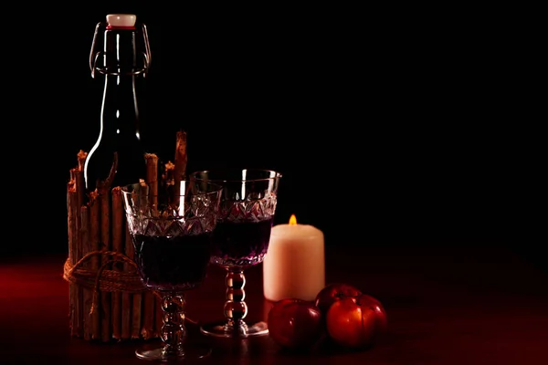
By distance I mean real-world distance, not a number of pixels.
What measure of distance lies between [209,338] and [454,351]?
49 centimetres

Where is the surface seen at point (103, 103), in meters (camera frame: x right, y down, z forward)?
(-0.35, -0.16, 2.09)

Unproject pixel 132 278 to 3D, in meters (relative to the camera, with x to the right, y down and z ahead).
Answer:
(-0.28, 0.19, 2.06)

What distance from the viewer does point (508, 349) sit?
2.03 metres

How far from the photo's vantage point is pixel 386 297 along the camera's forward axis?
2.40 meters

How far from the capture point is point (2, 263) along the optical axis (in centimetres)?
269

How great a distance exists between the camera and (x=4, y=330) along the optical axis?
2.13 metres

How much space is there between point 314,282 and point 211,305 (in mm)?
256

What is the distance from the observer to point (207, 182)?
6.77 feet

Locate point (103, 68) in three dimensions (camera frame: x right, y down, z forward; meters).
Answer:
(-0.34, -0.23, 2.08)

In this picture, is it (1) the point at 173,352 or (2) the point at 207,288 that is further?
(2) the point at 207,288

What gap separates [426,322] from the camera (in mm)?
2201

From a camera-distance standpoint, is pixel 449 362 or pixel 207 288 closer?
pixel 449 362

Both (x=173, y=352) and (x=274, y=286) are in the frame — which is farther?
(x=274, y=286)

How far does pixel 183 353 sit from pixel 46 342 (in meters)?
0.29

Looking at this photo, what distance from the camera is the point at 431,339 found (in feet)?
6.84

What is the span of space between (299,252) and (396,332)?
0.36m

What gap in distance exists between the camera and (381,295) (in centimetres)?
242

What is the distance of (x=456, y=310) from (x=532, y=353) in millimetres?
301

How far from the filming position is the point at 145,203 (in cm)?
192

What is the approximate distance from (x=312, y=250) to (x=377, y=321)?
1.40ft
